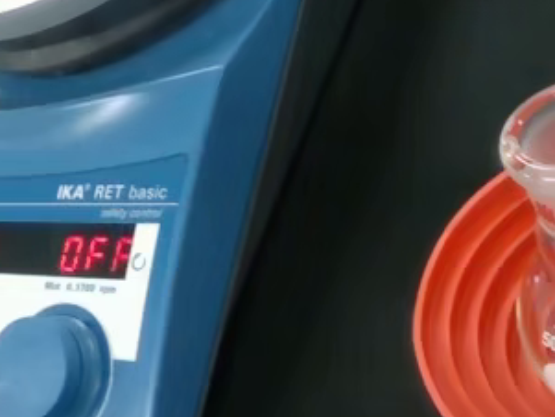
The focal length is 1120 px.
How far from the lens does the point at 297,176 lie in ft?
1.240

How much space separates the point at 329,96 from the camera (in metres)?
0.395

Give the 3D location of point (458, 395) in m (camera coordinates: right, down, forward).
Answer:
(0.040, 0.041, 0.249)

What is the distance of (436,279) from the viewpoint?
268mm

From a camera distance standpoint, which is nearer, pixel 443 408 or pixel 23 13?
pixel 443 408

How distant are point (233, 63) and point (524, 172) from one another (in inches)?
5.50

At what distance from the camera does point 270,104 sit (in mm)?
344

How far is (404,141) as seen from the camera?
36.5 centimetres

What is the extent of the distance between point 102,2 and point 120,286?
0.091m

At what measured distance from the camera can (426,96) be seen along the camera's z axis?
374 mm

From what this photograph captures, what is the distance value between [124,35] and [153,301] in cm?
9.4

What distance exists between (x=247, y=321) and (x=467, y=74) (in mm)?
108

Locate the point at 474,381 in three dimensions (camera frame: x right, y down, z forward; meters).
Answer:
(0.044, 0.039, 0.254)

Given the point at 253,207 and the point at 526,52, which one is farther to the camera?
the point at 526,52

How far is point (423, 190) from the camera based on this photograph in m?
0.349

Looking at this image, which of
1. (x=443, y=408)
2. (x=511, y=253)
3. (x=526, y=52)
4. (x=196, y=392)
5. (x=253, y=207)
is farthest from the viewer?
(x=526, y=52)

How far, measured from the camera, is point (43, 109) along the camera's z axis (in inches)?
13.93

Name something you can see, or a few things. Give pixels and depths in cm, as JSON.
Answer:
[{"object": "blue hotplate stirrer", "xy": [82, 259], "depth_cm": 32.8}]
